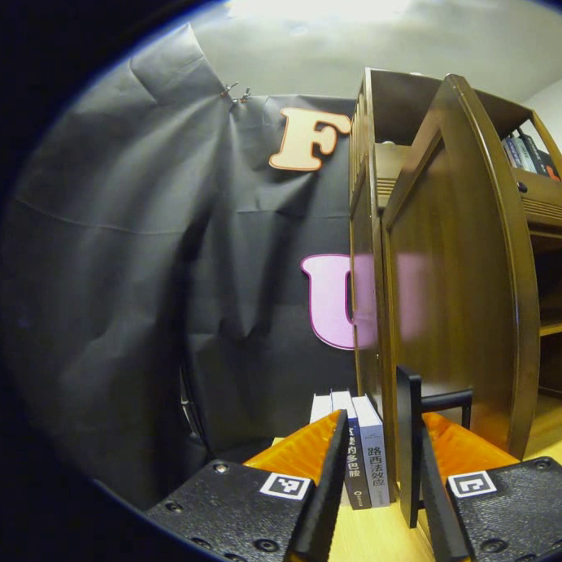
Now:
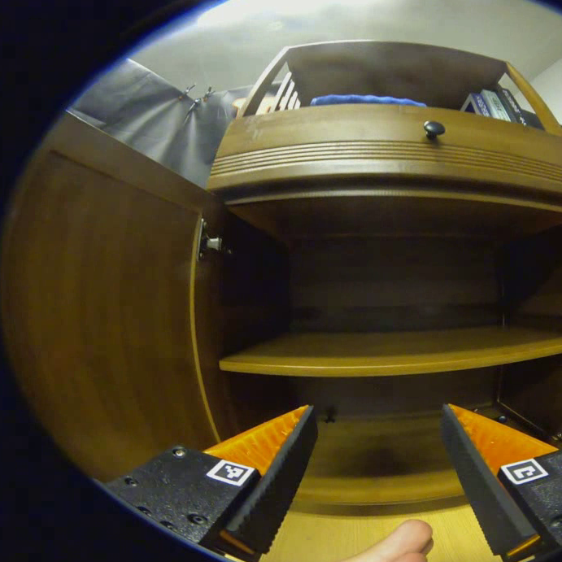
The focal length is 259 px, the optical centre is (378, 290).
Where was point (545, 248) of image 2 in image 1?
[555, 261]
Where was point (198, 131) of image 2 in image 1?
[240, 134]
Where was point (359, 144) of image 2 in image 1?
hidden
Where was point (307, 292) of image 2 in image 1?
hidden
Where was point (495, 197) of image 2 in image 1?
[547, 233]
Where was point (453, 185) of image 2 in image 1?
[529, 225]
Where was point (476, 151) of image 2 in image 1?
[537, 203]
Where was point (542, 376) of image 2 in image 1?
[557, 351]
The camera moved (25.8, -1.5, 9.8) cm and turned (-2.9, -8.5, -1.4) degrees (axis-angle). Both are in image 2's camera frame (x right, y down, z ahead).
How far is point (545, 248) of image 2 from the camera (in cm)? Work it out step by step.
In image 1: (555, 261)
Lens distortion: too large to triangulate
Estimated depth ≈ 41.4 cm
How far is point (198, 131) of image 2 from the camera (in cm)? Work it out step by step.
In image 1: (240, 134)
Lens distortion: too large to triangulate
Estimated depth ≈ 53.8 cm
